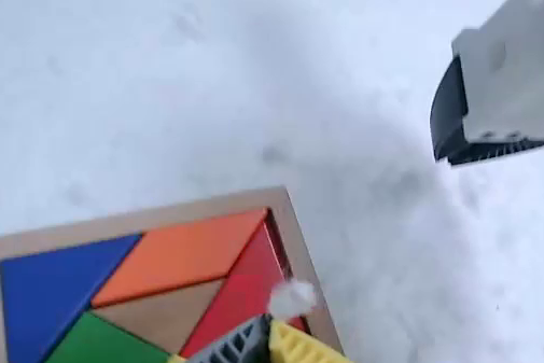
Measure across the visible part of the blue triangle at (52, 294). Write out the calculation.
True size ≈ 3.2 cm
Endpoints: (8, 259), (79, 315)
Size in pixels = sqrt((79 - 8)^2 + (315 - 259)^2) = 90 px
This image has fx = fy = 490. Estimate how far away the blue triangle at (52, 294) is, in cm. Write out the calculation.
Depth = focal length * true size / size in pixels = 490 * 3.2 / 90 = 17.4 cm
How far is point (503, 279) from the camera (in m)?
0.22
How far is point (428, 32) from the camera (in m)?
0.28
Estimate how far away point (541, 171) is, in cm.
25.3
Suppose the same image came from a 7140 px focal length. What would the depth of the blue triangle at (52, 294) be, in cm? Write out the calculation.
Depth = focal length * true size / size in pixels = 7140 * 3.2 / 90 = 253.9 cm
